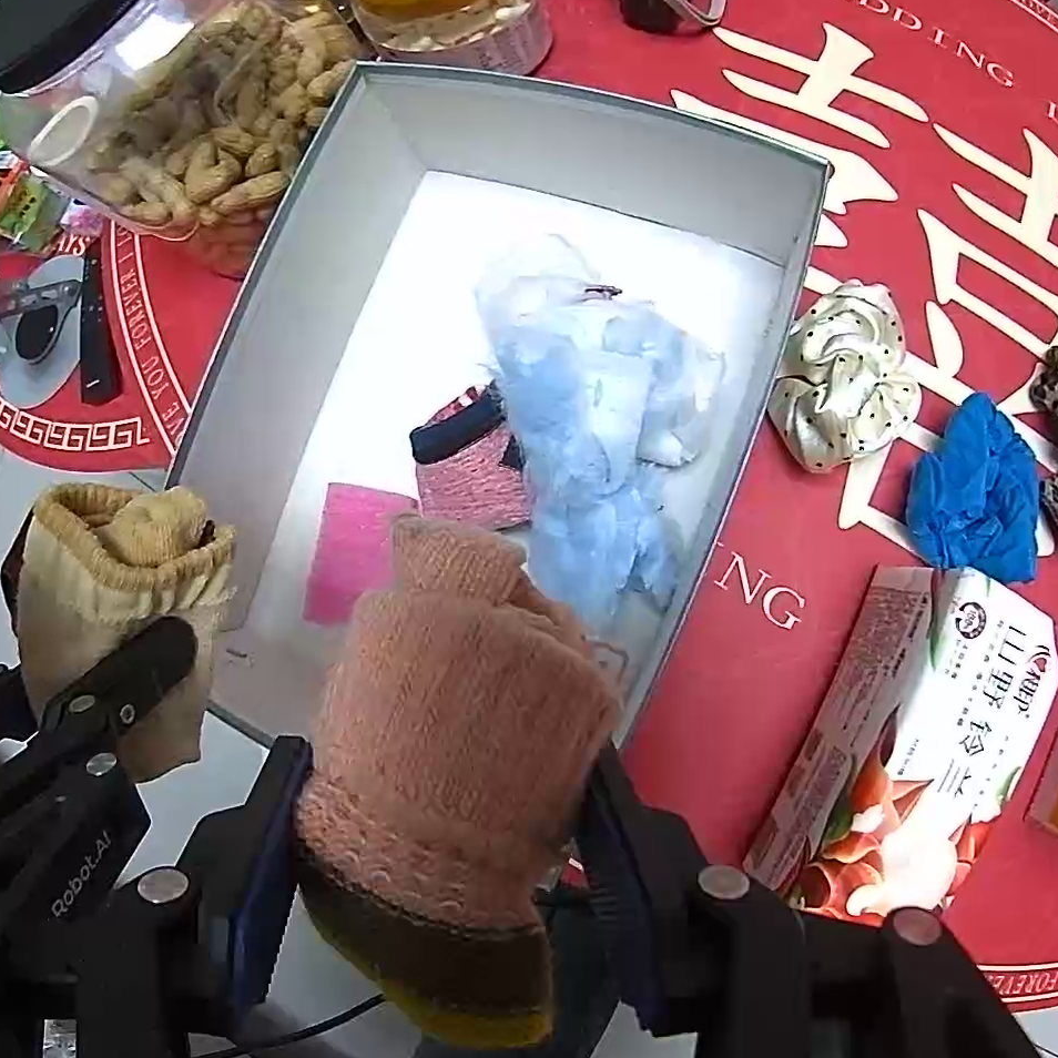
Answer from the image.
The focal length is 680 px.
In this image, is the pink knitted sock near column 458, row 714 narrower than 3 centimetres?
No.
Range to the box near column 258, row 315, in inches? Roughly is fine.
10 inches.
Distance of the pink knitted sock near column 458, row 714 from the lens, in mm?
100 millimetres.
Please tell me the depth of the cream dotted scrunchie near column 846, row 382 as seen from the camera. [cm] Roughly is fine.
21 centimetres.
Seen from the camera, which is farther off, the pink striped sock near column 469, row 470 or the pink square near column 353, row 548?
The pink square.
